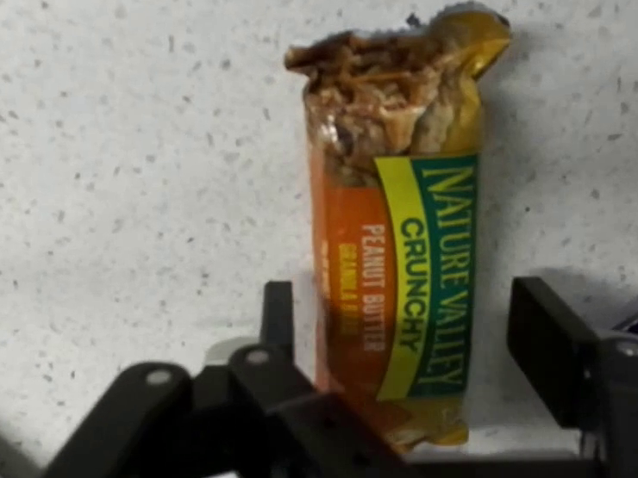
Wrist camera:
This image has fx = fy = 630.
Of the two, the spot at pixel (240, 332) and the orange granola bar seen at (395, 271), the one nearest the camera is the orange granola bar seen at (395, 271).
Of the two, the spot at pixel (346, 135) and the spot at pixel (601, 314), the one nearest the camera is the spot at pixel (346, 135).
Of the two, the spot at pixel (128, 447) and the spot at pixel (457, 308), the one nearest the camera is the spot at pixel (128, 447).
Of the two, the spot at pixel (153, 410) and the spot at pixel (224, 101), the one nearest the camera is the spot at pixel (153, 410).
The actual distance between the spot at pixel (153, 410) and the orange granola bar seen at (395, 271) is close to 0.070 metres.
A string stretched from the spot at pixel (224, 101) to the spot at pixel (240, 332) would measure 0.069 metres.
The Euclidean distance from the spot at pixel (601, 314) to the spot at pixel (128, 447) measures 0.145 metres.
